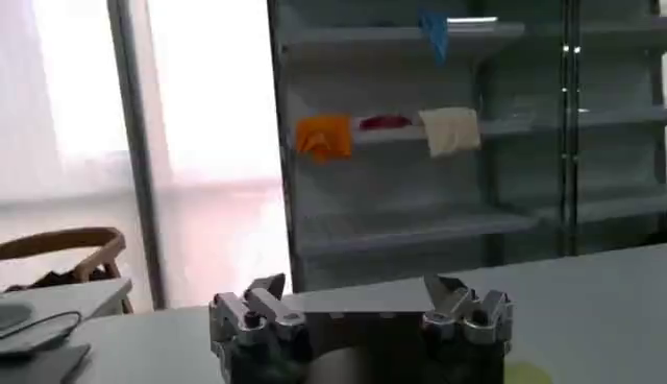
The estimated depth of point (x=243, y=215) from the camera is 171.3 cm.
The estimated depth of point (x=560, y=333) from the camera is 43.9 cm.
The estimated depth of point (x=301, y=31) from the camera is 113.4 cm.
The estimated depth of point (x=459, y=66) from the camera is 156.0 cm.
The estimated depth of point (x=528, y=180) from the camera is 160.9 cm.
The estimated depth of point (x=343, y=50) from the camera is 127.1 cm.
